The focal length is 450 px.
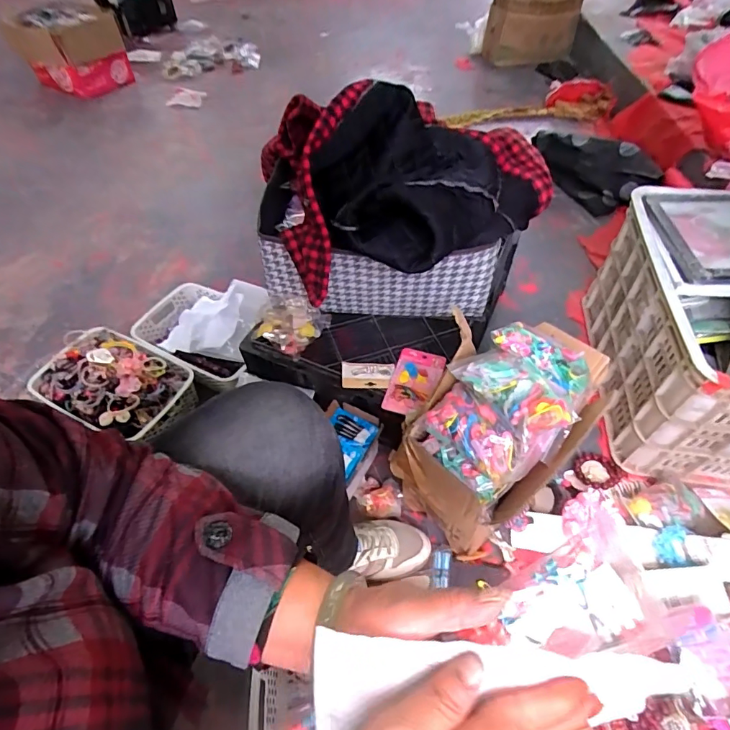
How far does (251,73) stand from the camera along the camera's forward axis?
6.961ft

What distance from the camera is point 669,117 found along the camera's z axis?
142.1 centimetres

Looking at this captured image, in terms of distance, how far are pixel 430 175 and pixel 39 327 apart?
1.059 meters

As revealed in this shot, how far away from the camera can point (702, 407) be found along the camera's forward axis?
67.5 cm

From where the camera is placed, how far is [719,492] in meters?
0.804

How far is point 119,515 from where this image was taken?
0.966ft

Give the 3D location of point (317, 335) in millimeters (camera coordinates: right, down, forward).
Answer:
(-88, -56, 836)

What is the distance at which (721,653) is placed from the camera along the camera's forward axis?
0.622 metres

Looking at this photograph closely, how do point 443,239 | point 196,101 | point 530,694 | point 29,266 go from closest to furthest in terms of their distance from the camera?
point 530,694
point 443,239
point 29,266
point 196,101

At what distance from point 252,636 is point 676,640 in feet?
2.216

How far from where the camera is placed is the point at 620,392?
2.884 feet

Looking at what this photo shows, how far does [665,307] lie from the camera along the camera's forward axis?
28.97 inches

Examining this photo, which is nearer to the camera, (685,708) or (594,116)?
(685,708)

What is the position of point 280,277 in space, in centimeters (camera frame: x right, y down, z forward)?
(-15.0, -15.5, 79.3)

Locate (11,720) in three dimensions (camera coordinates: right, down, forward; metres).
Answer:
(-0.137, 0.138, 0.173)

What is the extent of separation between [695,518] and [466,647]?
73.6 centimetres

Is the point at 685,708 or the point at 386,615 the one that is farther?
the point at 685,708

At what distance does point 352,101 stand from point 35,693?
67.5 cm

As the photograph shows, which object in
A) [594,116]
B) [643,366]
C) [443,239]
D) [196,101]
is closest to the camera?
[443,239]

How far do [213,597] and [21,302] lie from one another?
131.3 centimetres

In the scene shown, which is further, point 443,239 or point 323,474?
point 443,239

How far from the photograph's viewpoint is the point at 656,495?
77.6cm

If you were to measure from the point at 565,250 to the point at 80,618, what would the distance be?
51.29 inches
